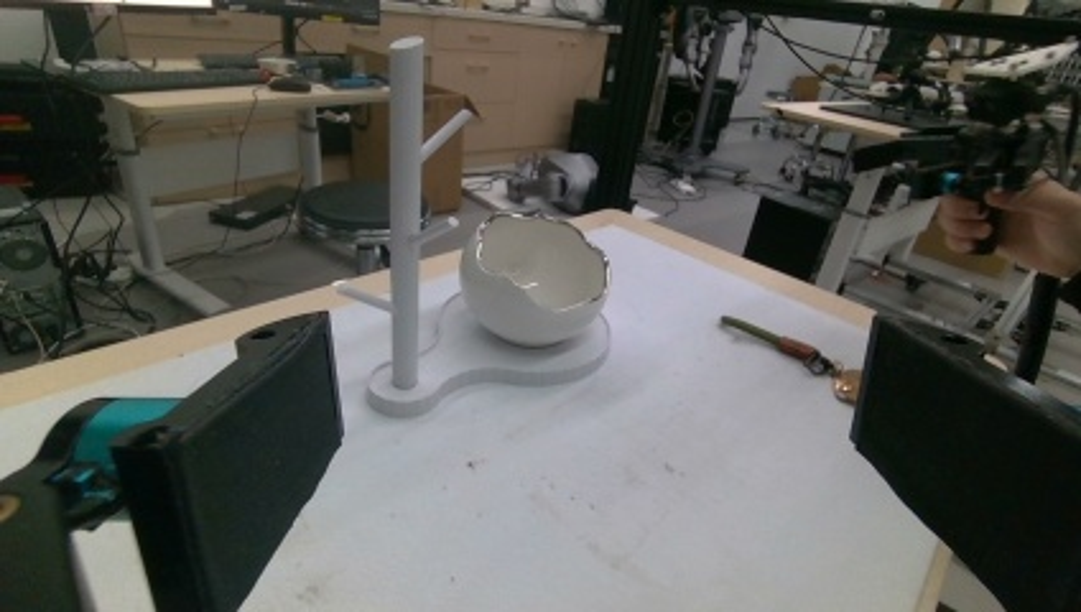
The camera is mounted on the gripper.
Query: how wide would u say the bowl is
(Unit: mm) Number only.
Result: 132
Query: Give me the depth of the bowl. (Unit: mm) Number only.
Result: 540
